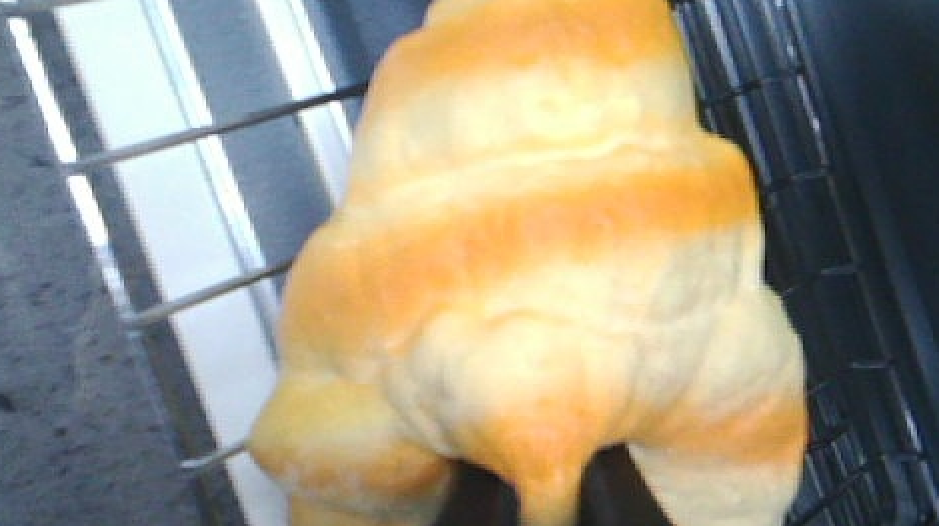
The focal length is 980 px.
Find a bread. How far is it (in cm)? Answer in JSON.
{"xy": [529, 293], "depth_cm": 11.1}
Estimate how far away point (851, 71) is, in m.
0.30
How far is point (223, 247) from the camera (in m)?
0.18
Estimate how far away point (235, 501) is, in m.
0.20
